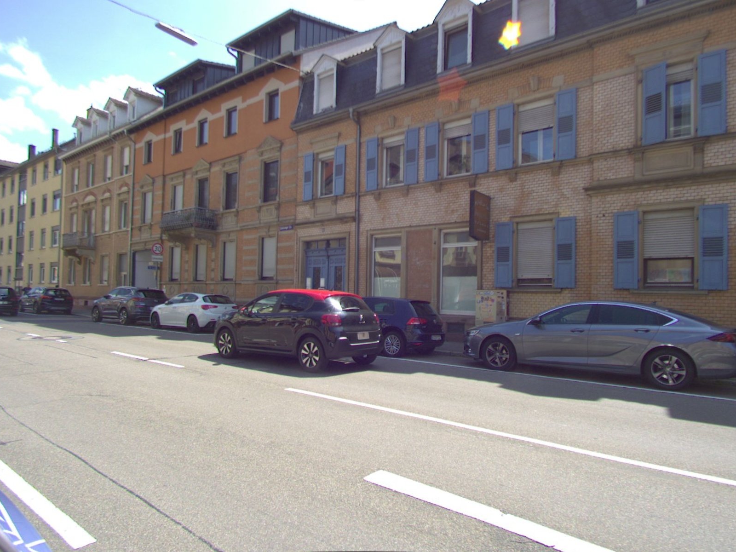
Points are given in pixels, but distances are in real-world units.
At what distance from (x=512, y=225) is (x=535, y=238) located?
0.69 meters

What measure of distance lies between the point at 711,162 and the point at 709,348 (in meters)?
5.15

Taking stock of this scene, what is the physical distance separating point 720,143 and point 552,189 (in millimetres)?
3602

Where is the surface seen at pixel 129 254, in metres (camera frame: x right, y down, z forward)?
(-14.23, -1.27, 27.16)

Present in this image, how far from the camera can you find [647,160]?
11003 millimetres

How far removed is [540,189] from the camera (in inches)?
496

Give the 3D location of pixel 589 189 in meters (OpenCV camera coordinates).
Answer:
(5.59, -2.12, 11.68)

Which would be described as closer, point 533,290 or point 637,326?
point 637,326

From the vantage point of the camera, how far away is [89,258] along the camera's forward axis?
3176 cm

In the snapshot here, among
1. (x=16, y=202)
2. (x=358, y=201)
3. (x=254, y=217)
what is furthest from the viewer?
(x=16, y=202)

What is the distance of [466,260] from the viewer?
16.1 meters

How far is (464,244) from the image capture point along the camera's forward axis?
14108mm

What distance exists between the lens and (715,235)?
10.1 metres

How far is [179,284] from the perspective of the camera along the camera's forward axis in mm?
23972

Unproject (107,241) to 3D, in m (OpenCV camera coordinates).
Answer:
(-16.91, -2.18, 29.56)

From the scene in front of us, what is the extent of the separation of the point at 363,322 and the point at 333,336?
0.63 metres

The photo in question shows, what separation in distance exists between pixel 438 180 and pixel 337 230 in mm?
4429

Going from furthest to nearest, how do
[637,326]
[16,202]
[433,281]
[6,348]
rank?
[16,202] > [433,281] > [6,348] > [637,326]

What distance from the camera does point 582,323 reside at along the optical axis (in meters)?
8.29

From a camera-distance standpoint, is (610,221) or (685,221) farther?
(610,221)

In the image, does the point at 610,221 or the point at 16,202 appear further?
the point at 16,202

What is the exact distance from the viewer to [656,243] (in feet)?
35.9

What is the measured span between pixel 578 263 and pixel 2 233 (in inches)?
2061
